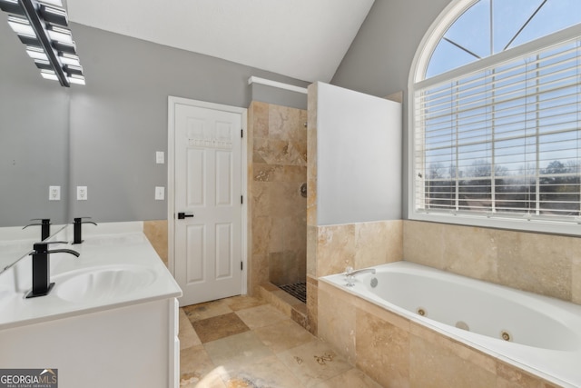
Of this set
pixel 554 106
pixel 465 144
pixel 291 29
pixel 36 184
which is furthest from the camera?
pixel 291 29

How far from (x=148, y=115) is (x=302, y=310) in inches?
87.6

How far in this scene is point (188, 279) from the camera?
2875mm

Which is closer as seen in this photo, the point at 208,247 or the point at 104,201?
the point at 104,201

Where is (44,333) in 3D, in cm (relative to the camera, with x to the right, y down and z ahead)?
(-77, 44, 90)

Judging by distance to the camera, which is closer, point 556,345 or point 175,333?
point 175,333

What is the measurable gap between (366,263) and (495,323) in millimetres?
929

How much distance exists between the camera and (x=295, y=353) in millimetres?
2031

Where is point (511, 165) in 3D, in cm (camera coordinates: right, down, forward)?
(154, -20, 200)

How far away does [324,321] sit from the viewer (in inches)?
84.9

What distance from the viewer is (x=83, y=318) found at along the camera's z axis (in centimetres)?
96

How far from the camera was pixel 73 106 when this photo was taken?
2287 millimetres

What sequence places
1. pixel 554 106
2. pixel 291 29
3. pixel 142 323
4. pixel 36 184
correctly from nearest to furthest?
pixel 142 323 < pixel 36 184 < pixel 554 106 < pixel 291 29

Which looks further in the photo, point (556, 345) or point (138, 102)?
point (138, 102)

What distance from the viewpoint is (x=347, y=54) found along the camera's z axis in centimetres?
328

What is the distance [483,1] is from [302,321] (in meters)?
2.88

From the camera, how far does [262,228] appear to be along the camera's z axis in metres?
3.16

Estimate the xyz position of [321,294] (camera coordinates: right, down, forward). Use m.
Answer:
(0.24, 0.76, 2.17)

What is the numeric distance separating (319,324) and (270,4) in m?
2.83

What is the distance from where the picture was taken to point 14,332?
86 centimetres

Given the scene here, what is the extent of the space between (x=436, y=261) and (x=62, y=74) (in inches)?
121

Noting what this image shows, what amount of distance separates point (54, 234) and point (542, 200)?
3.04 metres

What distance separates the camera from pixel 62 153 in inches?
79.2
